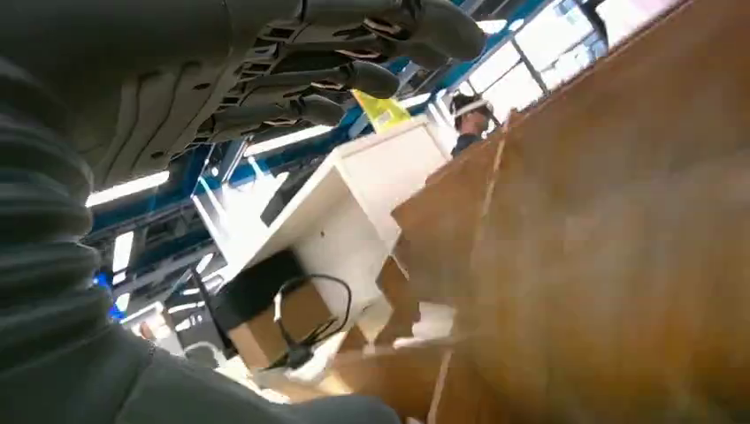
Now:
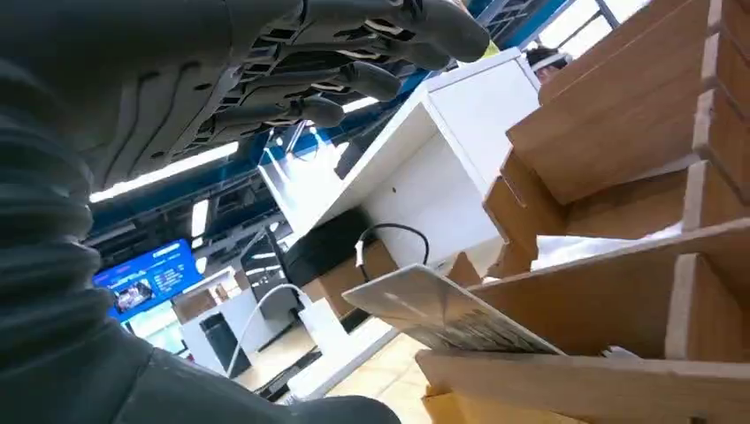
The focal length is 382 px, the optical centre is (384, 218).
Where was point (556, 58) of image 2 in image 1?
[479, 105]
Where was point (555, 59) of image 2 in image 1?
[478, 105]
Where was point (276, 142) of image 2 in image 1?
[211, 172]
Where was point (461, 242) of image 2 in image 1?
hidden
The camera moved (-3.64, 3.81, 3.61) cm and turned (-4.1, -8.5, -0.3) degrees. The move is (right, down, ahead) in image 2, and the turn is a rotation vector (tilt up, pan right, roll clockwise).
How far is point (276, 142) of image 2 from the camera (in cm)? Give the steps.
Match in image 1: (211, 172)
Lens distortion: small
With the camera's turn undone = (211, 172) rotated by (4.1, 8.5, 0.3) degrees = (274, 146)
Shift in y = 146 - 142 = 4 px, too small to triangulate
Estimated depth ~ 412.9 cm
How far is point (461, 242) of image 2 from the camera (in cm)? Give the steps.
Match in image 1: hidden, so can't triangulate
Estimated depth ~ 77.9 cm
